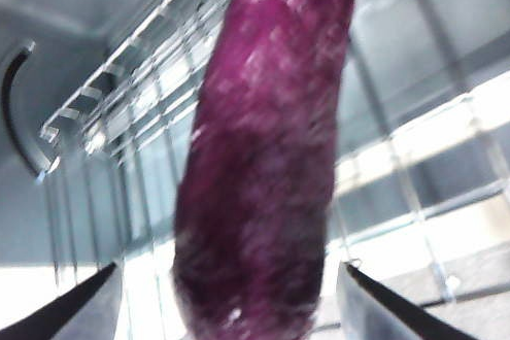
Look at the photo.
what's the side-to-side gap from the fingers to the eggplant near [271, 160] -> 8 mm right
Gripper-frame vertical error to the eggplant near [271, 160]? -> 37 mm up
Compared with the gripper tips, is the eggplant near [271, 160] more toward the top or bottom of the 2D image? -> top
